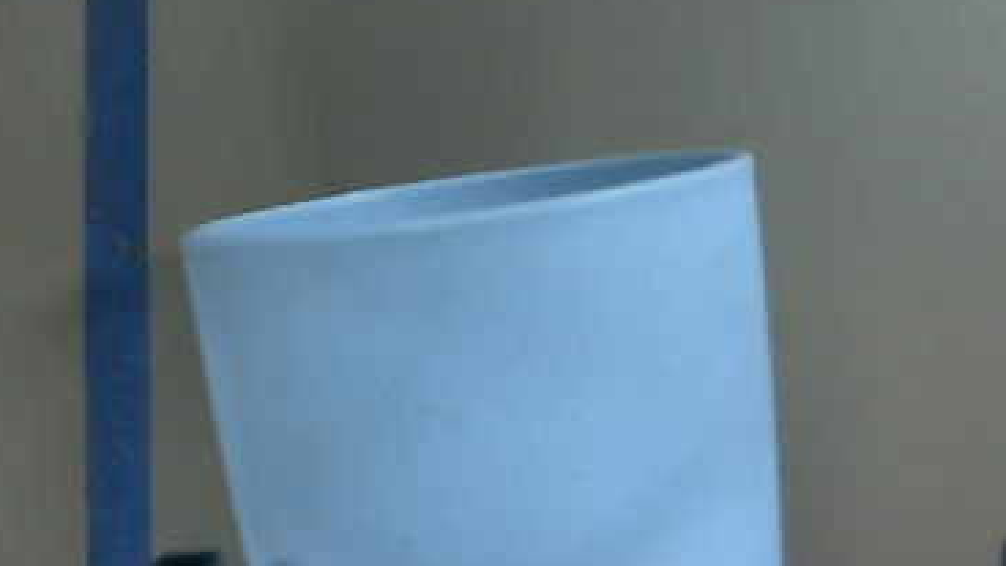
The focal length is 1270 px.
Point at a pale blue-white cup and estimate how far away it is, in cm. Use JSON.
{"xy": [490, 386], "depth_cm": 18.9}
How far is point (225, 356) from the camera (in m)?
0.203
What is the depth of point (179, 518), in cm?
22.7
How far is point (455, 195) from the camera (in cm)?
23.0
